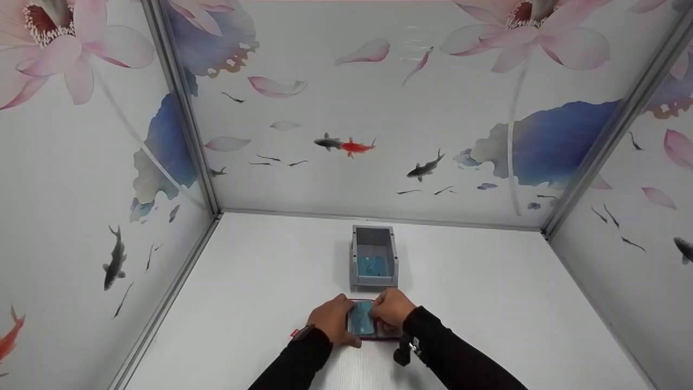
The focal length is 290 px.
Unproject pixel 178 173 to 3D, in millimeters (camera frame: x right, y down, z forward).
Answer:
(-483, -62, 852)

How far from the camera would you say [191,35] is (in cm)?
72.5

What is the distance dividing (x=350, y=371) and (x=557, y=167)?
0.850m

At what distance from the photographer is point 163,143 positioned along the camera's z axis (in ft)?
2.538

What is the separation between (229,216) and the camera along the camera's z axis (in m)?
1.019

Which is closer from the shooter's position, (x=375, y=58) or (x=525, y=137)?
(x=375, y=58)

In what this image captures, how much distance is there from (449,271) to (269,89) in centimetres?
72.5

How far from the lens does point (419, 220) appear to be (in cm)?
105.3

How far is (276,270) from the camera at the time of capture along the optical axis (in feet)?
2.725

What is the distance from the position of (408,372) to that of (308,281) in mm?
331

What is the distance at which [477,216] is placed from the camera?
1037 mm

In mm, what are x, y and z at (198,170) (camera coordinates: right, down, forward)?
(-466, -78, 936)

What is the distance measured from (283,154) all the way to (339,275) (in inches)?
16.42

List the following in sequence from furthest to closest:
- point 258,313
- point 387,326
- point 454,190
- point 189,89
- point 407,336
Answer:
point 454,190
point 189,89
point 258,313
point 387,326
point 407,336

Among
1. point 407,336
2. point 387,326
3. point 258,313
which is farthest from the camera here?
point 258,313

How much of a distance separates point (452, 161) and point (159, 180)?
855mm

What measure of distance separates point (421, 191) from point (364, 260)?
1.040 feet

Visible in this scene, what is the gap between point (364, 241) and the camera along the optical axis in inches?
35.73

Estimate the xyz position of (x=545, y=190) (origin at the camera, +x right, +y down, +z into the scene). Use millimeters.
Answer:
(676, -14, 951)

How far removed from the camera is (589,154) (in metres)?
0.855

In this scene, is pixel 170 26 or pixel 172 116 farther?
pixel 172 116

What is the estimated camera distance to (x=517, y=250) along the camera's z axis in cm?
89.5

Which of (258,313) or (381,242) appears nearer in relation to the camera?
(258,313)
